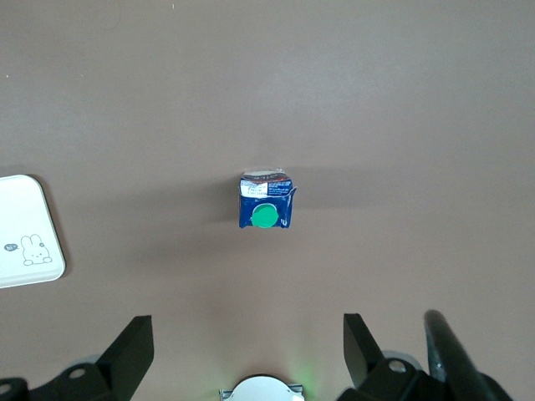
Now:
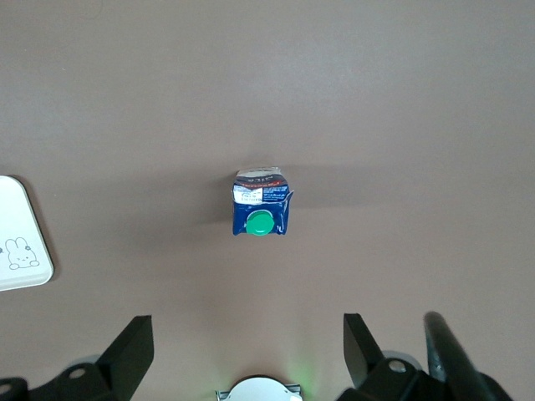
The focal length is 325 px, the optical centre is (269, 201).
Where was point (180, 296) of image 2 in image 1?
[186, 293]
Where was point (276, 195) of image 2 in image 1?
[280, 189]
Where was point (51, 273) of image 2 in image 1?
[63, 270]
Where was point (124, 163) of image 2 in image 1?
[136, 164]
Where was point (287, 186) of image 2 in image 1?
[290, 182]
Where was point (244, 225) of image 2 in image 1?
[250, 218]
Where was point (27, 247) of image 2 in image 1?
[41, 244]
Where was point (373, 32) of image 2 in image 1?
[372, 42]
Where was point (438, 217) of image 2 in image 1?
[436, 218]
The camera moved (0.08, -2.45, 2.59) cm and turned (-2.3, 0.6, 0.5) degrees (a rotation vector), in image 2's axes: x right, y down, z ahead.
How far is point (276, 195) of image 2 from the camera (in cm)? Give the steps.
In image 1: (280, 189)
Lens distortion: small
Corrected for the turn = (280, 189) rotated by (2.3, -0.6, -0.5) degrees = (276, 176)
Shift in y = 176 − 195 = -19 px
Pixels from centre = 176 − 201 = -25 px
Depth = (focal length × move down − pixels from centre × move ahead) ÷ shift = (325 × (-2.45) − (-25) × 2.59) ÷ (-19) = (-796.25 − (-64.75)) ÷ (-19) = -731.5 ÷ (-19) = 38.5 cm
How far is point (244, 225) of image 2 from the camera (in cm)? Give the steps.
In image 1: (250, 218)
Lens distortion: small
Corrected for the turn = (250, 218) rotated by (2.3, -0.6, -0.5) degrees = (247, 205)
Shift in y = 205 − 225 = -20 px
Pixels from centre = 205 − 201 = 4 px
Depth = (focal length × move down − pixels from centre × move ahead) ÷ shift = (325 × (-2.45) − 4 × 2.59) ÷ (-20) = (-796.25 − 10.36) ÷ (-20) = -806.61 ÷ (-20) = 40.3 cm
